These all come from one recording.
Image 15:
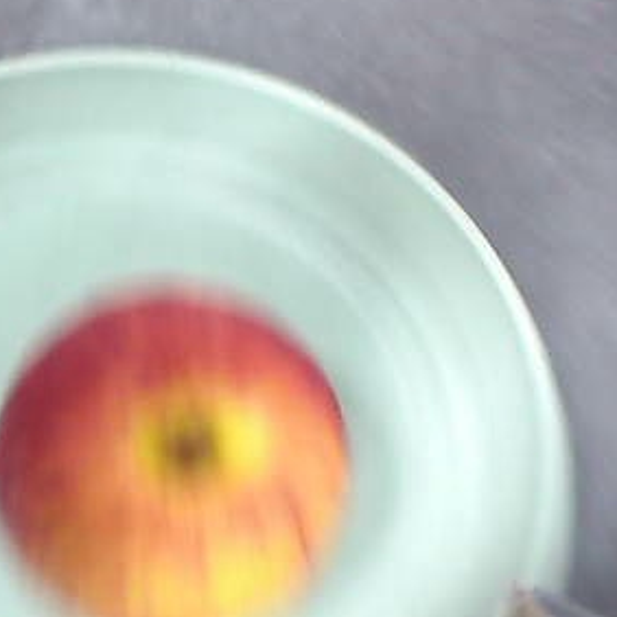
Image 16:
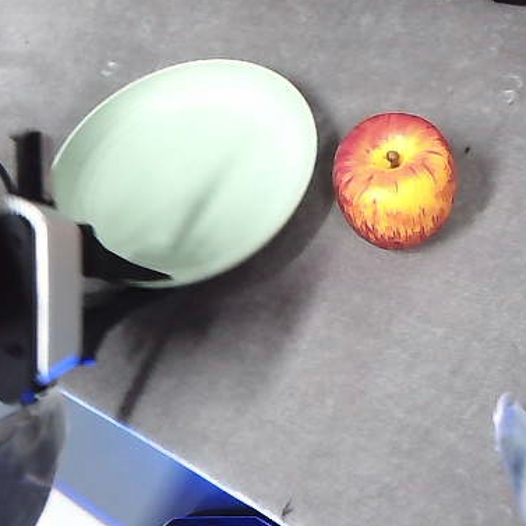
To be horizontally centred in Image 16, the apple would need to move left.
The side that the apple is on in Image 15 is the left.
